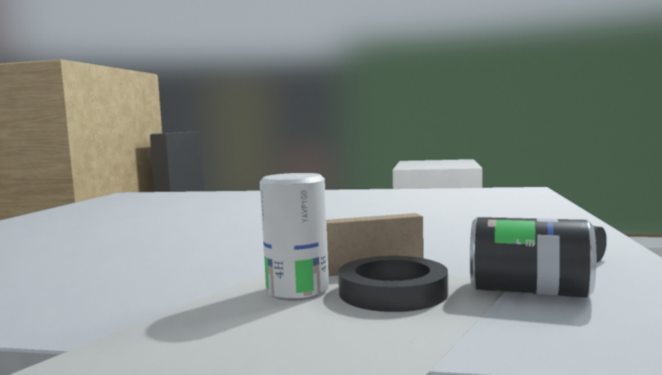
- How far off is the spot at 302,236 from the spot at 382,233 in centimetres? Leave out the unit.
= 12.8
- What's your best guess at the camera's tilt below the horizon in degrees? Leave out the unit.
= 7
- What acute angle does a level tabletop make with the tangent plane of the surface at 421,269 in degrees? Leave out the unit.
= 90
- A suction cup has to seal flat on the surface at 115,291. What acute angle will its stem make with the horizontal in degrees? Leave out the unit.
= 90
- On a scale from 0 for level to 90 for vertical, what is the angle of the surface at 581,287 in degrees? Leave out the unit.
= 57
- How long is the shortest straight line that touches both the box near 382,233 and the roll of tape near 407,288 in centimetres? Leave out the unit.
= 1.9
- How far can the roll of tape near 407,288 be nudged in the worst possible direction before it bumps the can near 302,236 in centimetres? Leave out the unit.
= 1.1
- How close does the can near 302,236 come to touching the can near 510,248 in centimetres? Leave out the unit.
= 14.2
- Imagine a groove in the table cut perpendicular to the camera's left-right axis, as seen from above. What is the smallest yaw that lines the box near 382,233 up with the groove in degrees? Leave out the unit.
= 79
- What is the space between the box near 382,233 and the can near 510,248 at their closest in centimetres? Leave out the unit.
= 6.8
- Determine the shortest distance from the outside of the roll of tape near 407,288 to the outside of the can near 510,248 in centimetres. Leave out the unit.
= 2.1
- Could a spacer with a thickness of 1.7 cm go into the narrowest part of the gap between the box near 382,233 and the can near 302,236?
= Yes.
